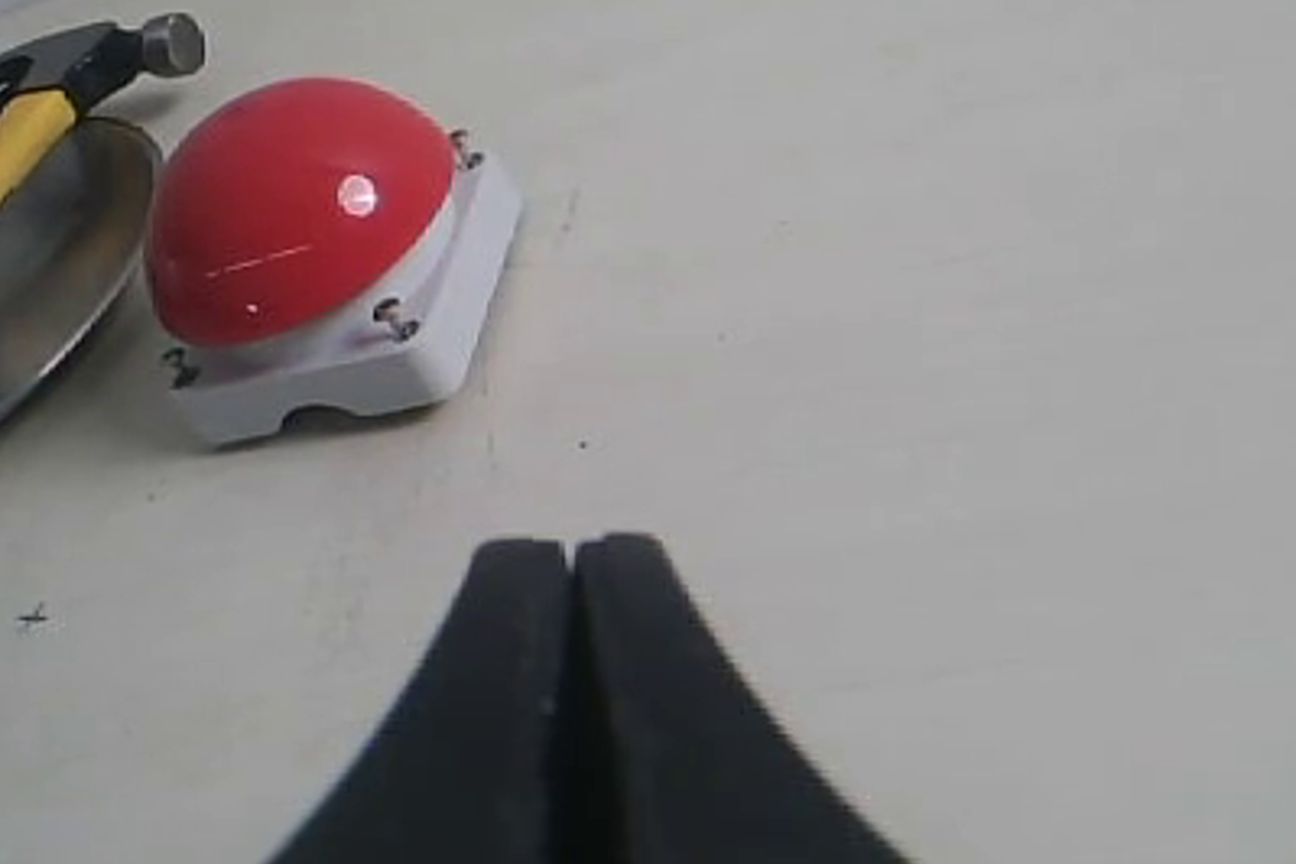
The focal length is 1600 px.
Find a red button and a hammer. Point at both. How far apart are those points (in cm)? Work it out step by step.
Red button: at (310, 183), depth: about 41.1 cm
Hammer: at (43, 86), depth: about 57.8 cm
Offset in the image plane: about 12.7 cm
Depth offset = 57.8 - 41.1 = 16.7 cm
Total distance = sqrt(offset in the image plane^2 + depth offset^2) = sqrt(12.7^2 + 16.7^2) = 21.0 cm
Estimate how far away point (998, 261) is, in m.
0.377
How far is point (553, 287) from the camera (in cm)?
44.3
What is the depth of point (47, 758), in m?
0.386
